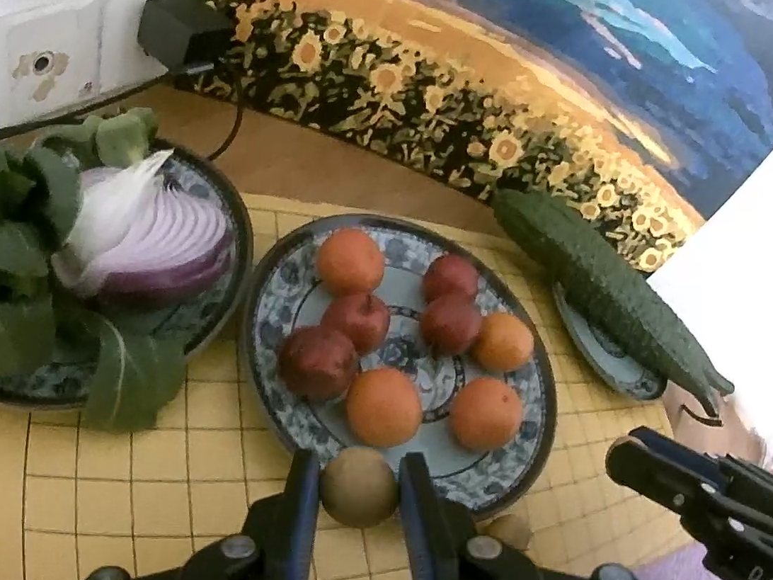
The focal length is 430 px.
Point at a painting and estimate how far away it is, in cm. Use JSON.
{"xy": [610, 40], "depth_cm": 21.0}
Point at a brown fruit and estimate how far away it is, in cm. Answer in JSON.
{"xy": [319, 356], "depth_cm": 16.7}
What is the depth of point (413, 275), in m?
0.254
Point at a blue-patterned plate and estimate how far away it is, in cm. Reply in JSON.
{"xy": [621, 372], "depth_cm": 29.8}
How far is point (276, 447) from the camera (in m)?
0.180
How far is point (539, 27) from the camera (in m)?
0.220
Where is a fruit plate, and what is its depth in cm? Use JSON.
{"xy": [287, 295], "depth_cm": 21.0}
